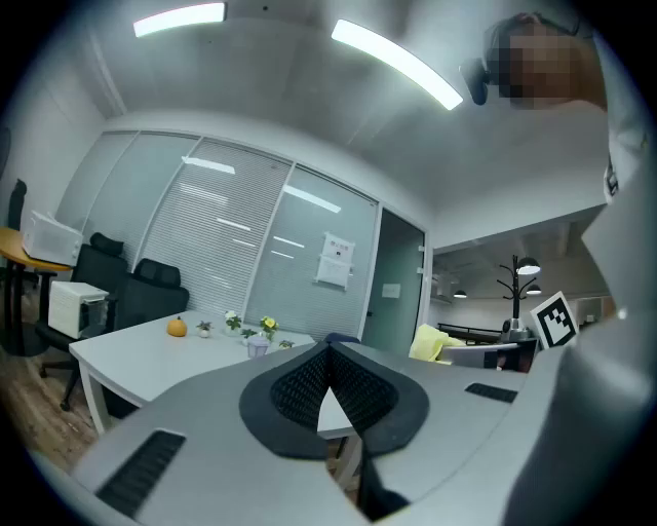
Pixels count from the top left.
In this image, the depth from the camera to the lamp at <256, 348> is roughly 425 mm.
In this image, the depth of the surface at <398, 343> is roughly 1984 mm.
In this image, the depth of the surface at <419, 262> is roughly 2112 mm.
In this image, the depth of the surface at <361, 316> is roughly 1538 mm.
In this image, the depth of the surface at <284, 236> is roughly 1375 mm.
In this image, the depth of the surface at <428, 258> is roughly 2066 mm.
